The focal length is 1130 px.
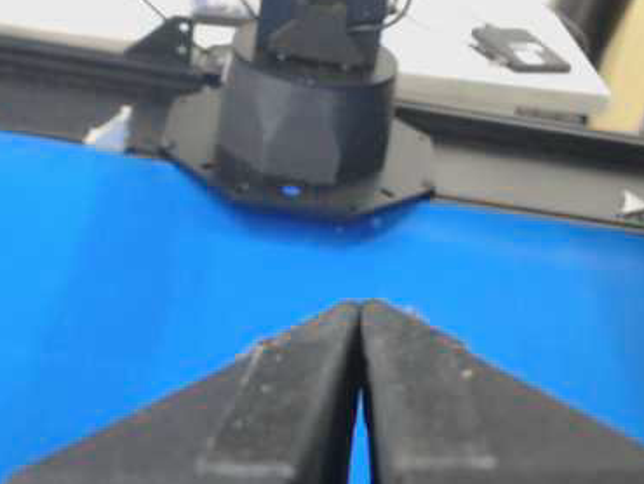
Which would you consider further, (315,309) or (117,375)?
(315,309)

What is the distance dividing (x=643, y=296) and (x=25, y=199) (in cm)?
42.3

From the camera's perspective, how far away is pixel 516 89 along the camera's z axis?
1.159 metres

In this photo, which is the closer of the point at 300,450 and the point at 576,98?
the point at 300,450

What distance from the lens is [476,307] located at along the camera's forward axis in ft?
2.385

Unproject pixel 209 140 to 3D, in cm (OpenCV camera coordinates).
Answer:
(-8.2, -7.4, 83.7)

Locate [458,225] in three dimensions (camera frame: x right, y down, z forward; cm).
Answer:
(10.0, -1.2, 82.5)

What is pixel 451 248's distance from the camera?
31.13 inches

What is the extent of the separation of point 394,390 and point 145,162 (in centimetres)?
73.3

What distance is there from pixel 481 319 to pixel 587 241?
162 mm

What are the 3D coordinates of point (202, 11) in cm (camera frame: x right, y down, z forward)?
(-11.6, -22.6, 112.4)

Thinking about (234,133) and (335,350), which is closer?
(335,350)

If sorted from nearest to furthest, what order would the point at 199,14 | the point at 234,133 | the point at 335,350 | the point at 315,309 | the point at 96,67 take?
the point at 335,350 → the point at 315,309 → the point at 234,133 → the point at 96,67 → the point at 199,14

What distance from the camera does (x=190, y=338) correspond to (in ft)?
2.118

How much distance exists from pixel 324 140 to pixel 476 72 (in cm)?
44.0

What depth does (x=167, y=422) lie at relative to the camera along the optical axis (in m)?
0.106

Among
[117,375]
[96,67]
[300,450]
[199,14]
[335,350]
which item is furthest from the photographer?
[199,14]

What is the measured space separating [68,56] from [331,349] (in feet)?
2.831

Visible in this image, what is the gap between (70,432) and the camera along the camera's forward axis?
55.9cm

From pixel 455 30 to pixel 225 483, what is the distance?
1220mm

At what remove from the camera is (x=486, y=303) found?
2.406 ft

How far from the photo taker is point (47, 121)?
34.50 inches

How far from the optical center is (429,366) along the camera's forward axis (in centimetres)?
11.9
